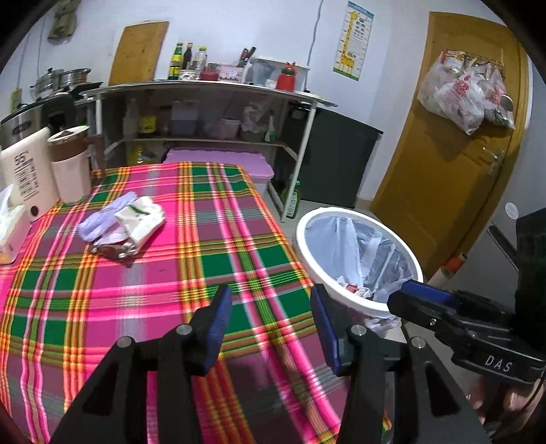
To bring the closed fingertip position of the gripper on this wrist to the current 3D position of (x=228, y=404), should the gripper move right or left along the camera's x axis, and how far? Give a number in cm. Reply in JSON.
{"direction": "left", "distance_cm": 3.3}

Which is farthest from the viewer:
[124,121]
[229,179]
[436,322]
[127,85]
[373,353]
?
[124,121]

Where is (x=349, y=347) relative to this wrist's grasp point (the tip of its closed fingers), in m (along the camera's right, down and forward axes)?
(0.031, 0.009, -0.061)

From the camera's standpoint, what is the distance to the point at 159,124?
95.6 centimetres

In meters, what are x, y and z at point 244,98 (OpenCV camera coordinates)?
(-0.157, -0.832, 1.085)

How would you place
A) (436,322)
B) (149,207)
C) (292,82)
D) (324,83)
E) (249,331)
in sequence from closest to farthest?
(436,322)
(249,331)
(149,207)
(292,82)
(324,83)

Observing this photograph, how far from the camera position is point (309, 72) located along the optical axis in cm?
105.5

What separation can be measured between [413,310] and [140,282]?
256 millimetres

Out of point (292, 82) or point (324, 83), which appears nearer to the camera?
point (292, 82)

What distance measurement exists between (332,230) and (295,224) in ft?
2.739

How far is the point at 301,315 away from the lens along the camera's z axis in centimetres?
21.4

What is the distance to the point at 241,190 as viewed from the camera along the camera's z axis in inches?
15.61

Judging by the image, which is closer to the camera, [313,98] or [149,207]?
[149,207]

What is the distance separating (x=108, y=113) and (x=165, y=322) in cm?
108.0

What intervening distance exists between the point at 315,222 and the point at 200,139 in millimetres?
928

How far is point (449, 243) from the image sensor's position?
0.938 meters

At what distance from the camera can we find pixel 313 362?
17.2cm

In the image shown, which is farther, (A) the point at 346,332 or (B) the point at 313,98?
(B) the point at 313,98

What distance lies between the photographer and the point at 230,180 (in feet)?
1.389

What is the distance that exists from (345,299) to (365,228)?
229 mm

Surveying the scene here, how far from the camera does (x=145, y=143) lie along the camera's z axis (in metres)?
1.018

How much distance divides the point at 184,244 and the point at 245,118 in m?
0.999

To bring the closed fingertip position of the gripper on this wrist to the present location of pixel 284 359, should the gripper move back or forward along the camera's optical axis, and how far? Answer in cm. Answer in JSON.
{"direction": "forward", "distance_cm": 4.0}

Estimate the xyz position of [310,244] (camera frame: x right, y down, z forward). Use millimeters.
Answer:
(74, 18, 381)

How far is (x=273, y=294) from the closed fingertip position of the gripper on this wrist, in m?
0.104

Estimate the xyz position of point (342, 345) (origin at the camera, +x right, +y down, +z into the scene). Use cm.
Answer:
(2.8, 4.3, 7.0)

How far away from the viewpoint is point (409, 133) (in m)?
1.167
